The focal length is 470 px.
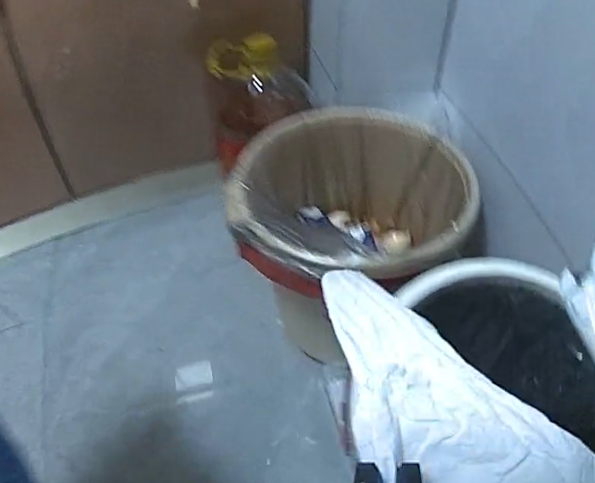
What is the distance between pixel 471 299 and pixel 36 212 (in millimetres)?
806

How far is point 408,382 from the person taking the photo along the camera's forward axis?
118 mm

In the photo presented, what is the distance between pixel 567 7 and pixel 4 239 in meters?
0.98

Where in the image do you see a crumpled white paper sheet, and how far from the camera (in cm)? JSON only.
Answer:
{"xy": [457, 420], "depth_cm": 10.7}

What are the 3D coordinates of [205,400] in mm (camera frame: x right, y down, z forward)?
(-137, 220, 636)

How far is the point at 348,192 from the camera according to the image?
0.68 m

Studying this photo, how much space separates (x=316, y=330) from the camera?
591mm

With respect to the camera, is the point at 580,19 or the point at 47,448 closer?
the point at 580,19

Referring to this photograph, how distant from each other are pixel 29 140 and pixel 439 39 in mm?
654

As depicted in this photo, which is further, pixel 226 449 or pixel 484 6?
pixel 226 449

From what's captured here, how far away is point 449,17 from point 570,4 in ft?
0.76

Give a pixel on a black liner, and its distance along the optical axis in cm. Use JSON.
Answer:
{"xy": [518, 328], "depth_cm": 38.8}

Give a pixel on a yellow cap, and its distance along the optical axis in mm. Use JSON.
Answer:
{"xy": [261, 49], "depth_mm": 609}

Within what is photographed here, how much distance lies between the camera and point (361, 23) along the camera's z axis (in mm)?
532

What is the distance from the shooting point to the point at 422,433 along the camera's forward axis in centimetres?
10.8

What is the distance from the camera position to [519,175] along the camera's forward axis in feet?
1.52

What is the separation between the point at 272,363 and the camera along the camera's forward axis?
2.184ft

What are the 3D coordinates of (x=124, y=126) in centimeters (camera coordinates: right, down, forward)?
(-29.6, -20.6, 74.8)

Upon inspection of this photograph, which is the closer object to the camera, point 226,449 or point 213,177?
point 226,449

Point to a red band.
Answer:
[295,277]

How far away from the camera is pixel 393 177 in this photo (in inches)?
25.06
